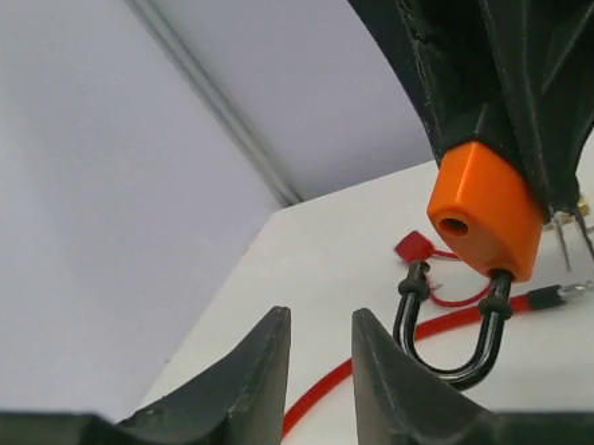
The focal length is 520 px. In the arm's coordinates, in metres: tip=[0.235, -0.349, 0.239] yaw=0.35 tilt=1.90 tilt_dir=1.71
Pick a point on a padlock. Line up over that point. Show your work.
Padlock: pixel (483, 207)
Going straight down, the gripper lands: below the picture
Error right in the picture ≈ 0.055 m
Error up in the picture ≈ 0.017 m
Picture right, in the arm's axes = (cos(yaw), sin(yaw)) = (cos(0.35), sin(0.35)) = (0.939, 0.343)
Picture up, in the arm's axes = (-sin(yaw), cos(yaw)) = (-0.343, 0.939)
Move = error right × picture right + error up × picture up = 0.055 × (0.939, 0.343) + 0.017 × (-0.343, 0.939) = (0.046, 0.035) m
New position = tip + move = (0.235, -0.349) + (0.046, 0.035) = (0.281, -0.314) m
Length of the move = √(0.046² + 0.035²) = 0.058 m
Lined up already (within 0.02 m)? 0.058 ≥ 0.02, so no
